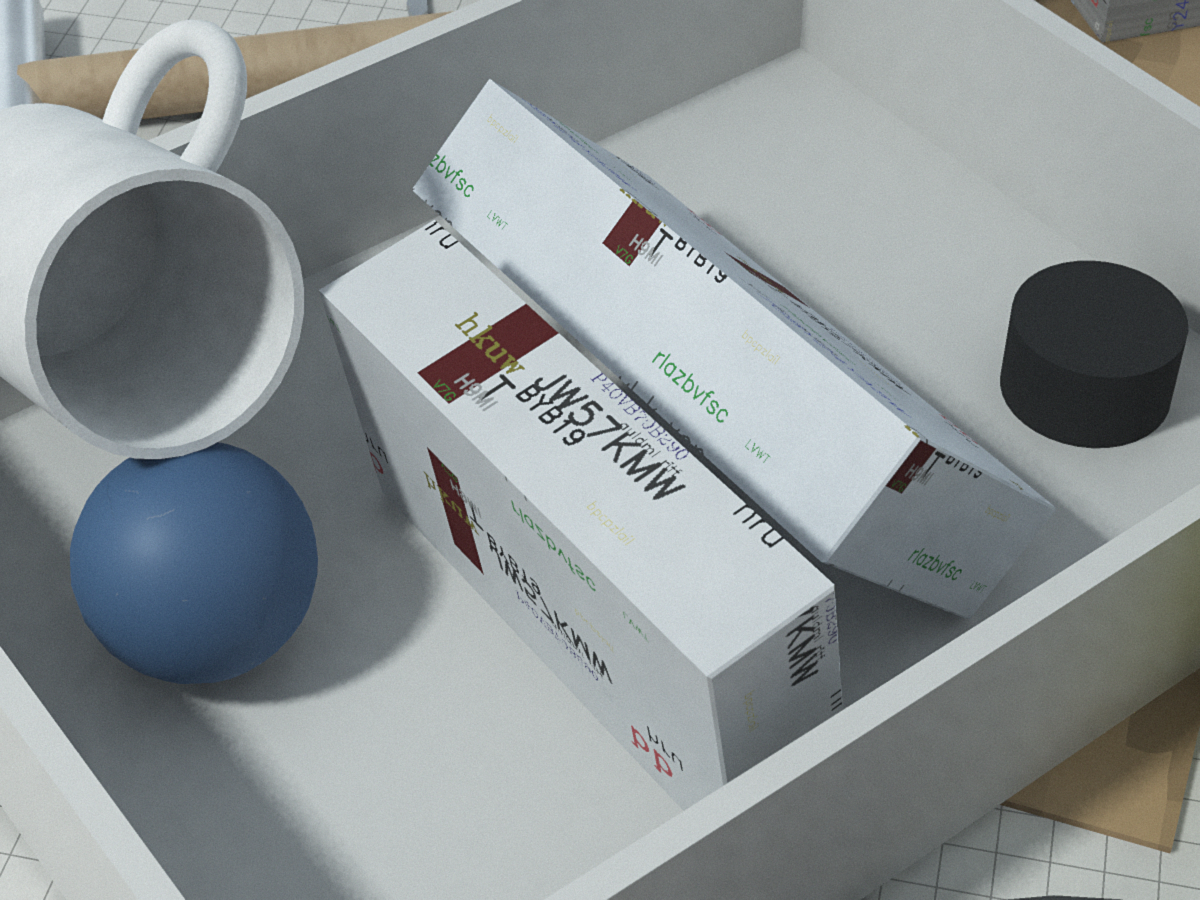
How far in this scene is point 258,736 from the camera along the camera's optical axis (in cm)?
61.7

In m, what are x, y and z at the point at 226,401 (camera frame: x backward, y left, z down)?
(-0.615, 0.102, -0.013)

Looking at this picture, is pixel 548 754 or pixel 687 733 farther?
pixel 548 754

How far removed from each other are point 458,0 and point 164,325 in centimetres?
26.3

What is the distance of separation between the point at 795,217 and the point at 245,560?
0.868ft

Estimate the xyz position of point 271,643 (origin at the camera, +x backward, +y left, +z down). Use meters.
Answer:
(-0.605, 0.088, 0.052)

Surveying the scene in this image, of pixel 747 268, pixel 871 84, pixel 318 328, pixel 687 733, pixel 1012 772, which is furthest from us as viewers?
pixel 871 84

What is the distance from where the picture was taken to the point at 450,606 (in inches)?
25.55

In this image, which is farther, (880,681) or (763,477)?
(880,681)

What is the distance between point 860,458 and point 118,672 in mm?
218

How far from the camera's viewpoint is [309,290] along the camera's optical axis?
746 mm

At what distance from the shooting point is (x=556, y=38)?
2.484ft

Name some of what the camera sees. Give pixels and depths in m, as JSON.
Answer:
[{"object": "box", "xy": [583, 520], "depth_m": 0.552}, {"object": "ball", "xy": [194, 564], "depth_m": 0.584}]

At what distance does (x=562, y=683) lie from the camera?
2.064 ft

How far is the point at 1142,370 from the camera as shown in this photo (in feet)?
2.21

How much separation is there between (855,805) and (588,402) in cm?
12.1

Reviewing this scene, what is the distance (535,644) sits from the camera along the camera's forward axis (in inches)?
24.82

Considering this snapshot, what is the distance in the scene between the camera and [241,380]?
0.62m
